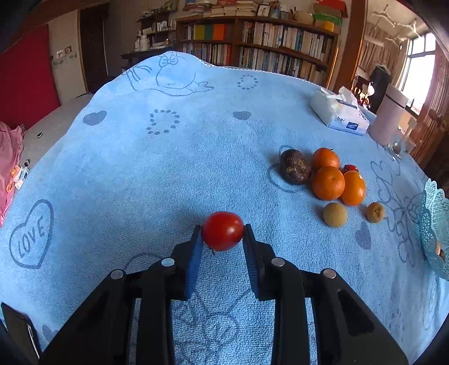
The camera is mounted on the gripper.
Query: in camera coordinates (x right, y down, z forward), what is the position of the tissue pack? use cm.
Result: (22.7, -14.2, 25.9)
